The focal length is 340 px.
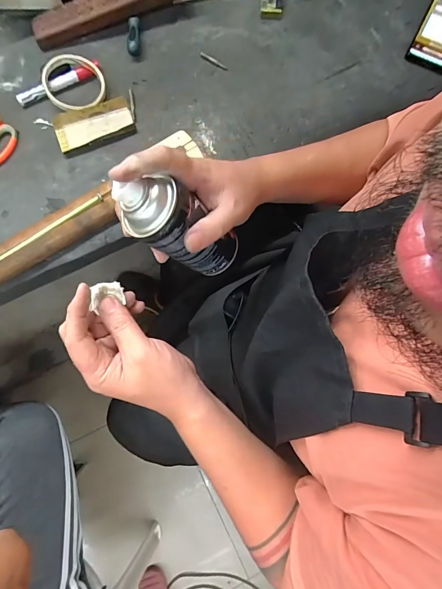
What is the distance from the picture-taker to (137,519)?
3.548 feet

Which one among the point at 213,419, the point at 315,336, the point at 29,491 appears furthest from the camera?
the point at 29,491

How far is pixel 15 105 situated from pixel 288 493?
64.0 centimetres

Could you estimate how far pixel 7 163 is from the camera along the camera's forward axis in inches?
18.69

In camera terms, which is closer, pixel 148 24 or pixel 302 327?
pixel 302 327

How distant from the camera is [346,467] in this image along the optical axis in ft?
0.82

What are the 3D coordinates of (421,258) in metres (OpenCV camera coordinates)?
(0.059, -0.011, 0.104)

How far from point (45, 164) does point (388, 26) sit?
59.4 cm

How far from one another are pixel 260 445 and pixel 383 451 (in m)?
0.18

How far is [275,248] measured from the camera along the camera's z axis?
23.86 inches

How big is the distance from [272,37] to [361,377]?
556 millimetres

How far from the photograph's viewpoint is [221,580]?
103.0 centimetres

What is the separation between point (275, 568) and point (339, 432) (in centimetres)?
19.8

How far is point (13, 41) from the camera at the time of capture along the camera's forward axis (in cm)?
53.3

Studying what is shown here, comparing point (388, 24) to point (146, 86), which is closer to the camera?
point (146, 86)

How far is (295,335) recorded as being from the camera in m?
0.32

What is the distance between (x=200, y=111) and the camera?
0.52 metres

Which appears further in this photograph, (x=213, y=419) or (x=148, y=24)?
(x=148, y=24)

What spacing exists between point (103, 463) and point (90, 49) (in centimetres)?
110.0

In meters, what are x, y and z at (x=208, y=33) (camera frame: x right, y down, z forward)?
(-0.023, -0.424, 0.555)

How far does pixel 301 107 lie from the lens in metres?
0.53

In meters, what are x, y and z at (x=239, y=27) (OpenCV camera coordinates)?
(0.030, -0.439, 0.567)

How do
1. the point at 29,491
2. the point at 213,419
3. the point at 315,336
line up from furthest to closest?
the point at 29,491 > the point at 213,419 > the point at 315,336
